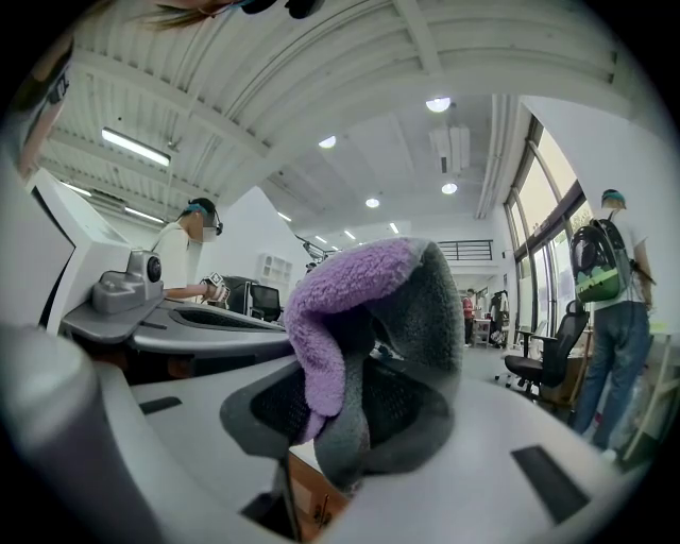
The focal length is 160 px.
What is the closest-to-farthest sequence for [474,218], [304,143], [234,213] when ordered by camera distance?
[304,143], [234,213], [474,218]

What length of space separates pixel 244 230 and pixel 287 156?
2.495 metres

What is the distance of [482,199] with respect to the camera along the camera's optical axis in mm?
3702

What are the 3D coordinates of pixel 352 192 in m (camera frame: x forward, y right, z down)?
(5.427, 0.423, -2.960)

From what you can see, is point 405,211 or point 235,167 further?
point 405,211

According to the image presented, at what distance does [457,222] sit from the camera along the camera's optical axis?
16.229 feet

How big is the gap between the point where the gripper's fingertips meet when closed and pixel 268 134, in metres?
2.203

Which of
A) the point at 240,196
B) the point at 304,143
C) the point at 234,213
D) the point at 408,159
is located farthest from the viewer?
the point at 408,159

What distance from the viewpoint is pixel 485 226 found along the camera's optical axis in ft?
14.149

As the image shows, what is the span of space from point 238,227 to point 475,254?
6920mm

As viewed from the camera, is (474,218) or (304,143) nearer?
(304,143)

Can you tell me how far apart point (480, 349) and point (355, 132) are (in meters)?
6.187

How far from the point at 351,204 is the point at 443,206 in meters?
3.536

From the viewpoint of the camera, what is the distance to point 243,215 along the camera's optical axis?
130.26 inches

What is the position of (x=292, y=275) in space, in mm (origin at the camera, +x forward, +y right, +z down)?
(4643, -1420, 41)

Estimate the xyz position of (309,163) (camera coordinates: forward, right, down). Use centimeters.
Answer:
(419.3, -92.3, -333.9)

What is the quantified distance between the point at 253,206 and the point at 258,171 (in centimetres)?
211.9

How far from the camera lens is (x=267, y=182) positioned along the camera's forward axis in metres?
4.744

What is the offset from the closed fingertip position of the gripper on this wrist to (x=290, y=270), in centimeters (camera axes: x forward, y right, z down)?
(446.2, -145.6, -16.9)

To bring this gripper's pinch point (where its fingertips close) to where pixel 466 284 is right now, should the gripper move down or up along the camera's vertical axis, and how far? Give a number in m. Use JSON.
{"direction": "down", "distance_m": 0.263}

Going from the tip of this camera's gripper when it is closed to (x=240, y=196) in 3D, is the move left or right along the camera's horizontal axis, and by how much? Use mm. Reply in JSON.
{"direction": "left", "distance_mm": 1629}

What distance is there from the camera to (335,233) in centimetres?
680.5

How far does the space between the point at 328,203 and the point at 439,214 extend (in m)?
4.302

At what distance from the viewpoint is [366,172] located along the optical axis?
15.029 feet

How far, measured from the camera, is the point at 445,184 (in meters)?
4.194

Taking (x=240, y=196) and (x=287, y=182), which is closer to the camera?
(x=240, y=196)

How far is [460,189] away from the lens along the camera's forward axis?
13.611ft
